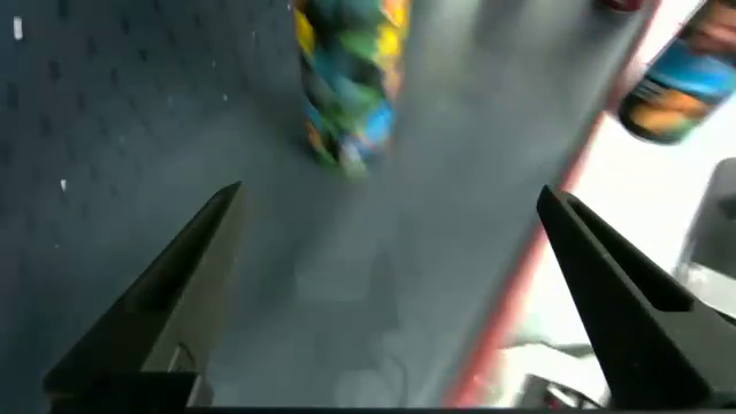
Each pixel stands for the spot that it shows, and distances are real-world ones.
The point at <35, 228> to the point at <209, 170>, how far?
4.8 inches
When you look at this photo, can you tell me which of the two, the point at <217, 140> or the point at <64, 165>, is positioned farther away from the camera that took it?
the point at <217, 140>
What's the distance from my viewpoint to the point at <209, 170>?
12.4 inches
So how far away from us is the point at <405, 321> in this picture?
10.3 inches
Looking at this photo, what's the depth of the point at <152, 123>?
11.5 inches
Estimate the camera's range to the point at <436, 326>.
10.3 inches
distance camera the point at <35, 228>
10.0 inches
